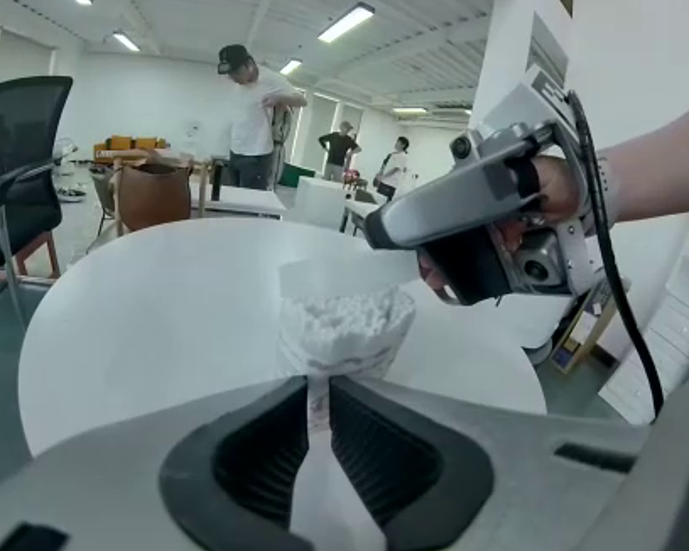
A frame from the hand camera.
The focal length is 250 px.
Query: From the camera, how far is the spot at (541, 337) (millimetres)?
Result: 1224 mm
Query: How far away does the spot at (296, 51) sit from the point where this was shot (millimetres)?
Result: 3570 mm
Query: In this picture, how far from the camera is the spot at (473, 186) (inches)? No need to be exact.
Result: 5 in
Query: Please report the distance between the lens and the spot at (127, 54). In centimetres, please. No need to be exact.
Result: 289 cm
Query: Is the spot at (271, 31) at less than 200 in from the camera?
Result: yep
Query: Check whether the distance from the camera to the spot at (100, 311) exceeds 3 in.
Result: yep
